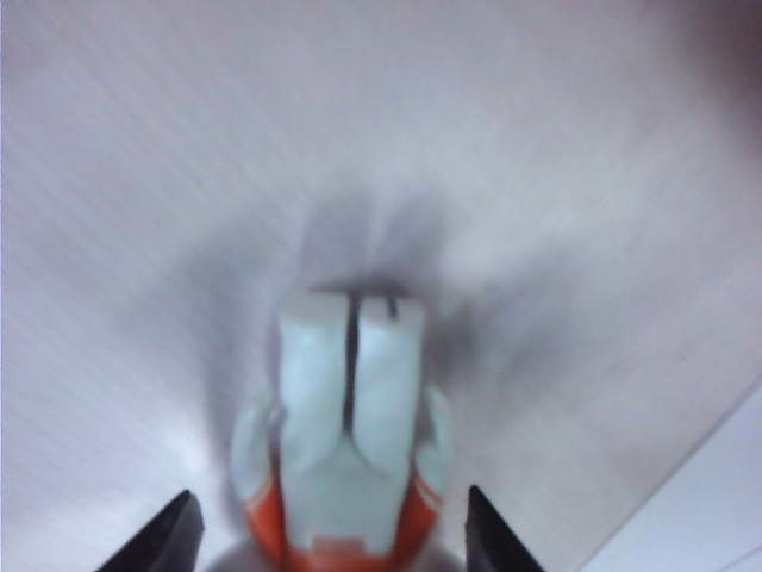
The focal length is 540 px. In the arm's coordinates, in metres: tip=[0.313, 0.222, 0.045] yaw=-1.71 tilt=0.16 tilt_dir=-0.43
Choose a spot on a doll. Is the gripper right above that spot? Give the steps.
Doll: pixel (351, 405)
Spot straight below the gripper: (337, 495)
Gap right in the picture ~ 0.003 m
Gap up in the picture ~ 0.016 m
Picture right, in the arm's axes = (cos(yaw), sin(yaw)) = (cos(-1.71), sin(-1.71)) = (-0.139, -0.990)
Picture up, in the arm's axes = (-sin(yaw), cos(yaw)) = (0.990, -0.139)
Move = gap right * picture right + gap up * picture up = 0.003 * (-0.139, -0.990) + 0.016 * (0.990, -0.139) = (0.015, -0.005) m
New position = tip + move = (0.313, 0.222) + (0.015, -0.005) = (0.328, 0.217) m
Distance to move = sqrt(0.015**2 + (-0.005)**2) = 0.016 m
Lined up (within 0.02 m)? 0.016 < 0.02, so yes
